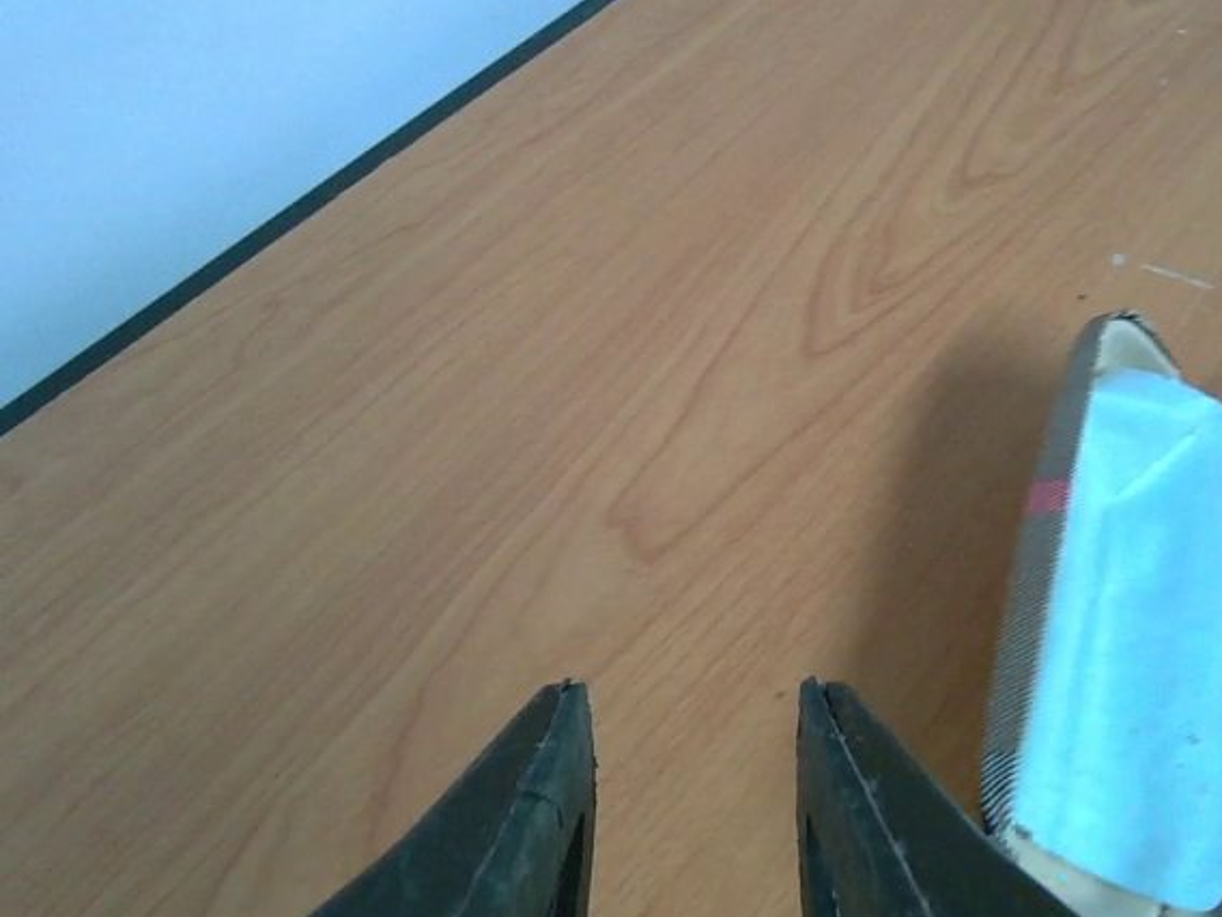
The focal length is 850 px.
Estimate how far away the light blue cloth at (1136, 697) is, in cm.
21.5
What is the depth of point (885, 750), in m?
0.07
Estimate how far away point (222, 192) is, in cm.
34.8
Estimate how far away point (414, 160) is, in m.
0.35
